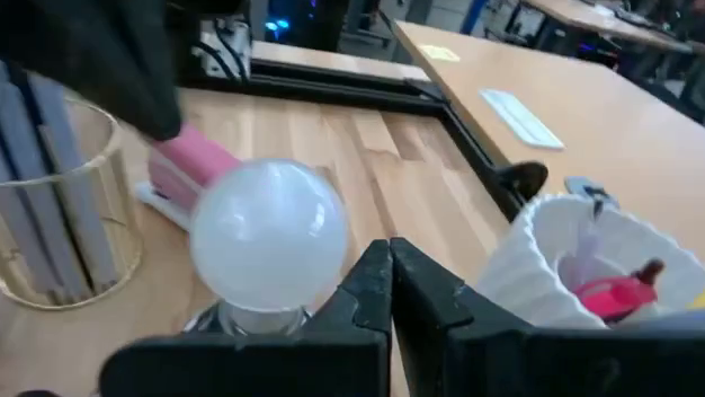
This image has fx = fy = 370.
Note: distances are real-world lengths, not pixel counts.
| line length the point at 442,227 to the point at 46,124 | 310 millimetres |
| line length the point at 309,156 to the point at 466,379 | 355 millimetres |
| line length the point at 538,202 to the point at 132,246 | 260 millimetres |
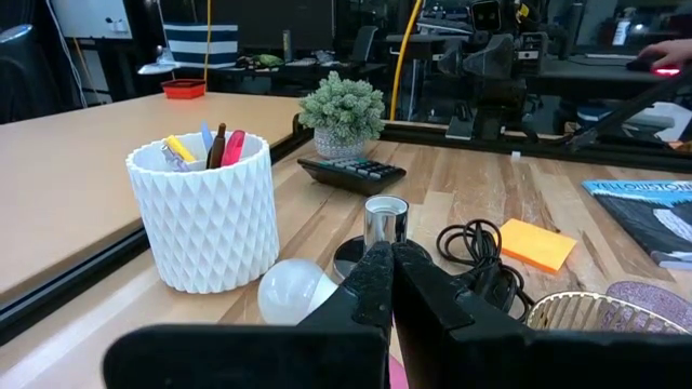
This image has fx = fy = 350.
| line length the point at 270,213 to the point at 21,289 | 250 millimetres |
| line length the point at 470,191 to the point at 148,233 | 426 millimetres |
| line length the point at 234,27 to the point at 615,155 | 2400 millimetres |
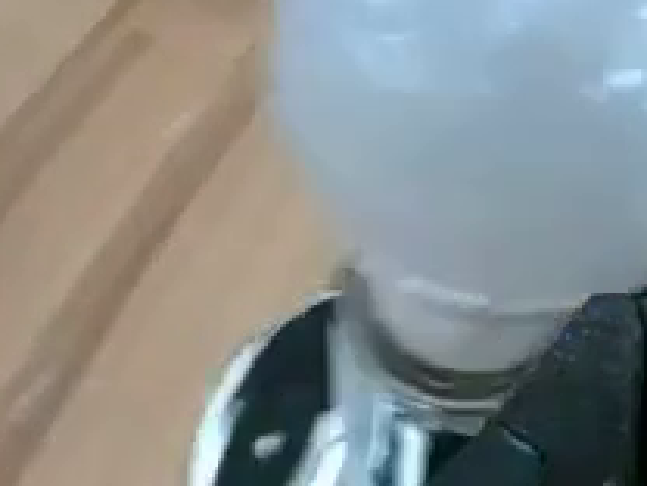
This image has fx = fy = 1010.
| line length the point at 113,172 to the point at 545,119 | 190 millimetres |
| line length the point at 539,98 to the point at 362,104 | 19 millimetres |
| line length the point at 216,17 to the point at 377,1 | 218 millimetres |
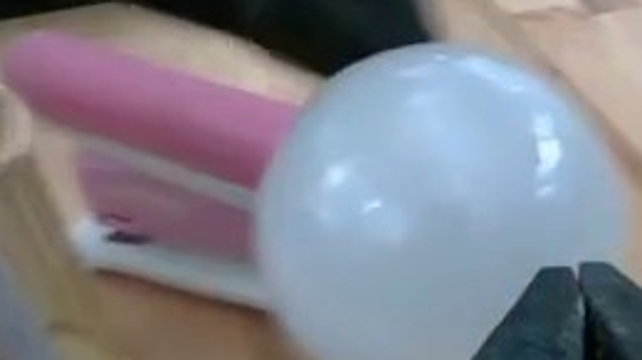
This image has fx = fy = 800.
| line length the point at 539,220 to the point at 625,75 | 272 millimetres |
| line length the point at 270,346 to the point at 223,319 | 20 millimetres |
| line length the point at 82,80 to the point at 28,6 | 214 millimetres |
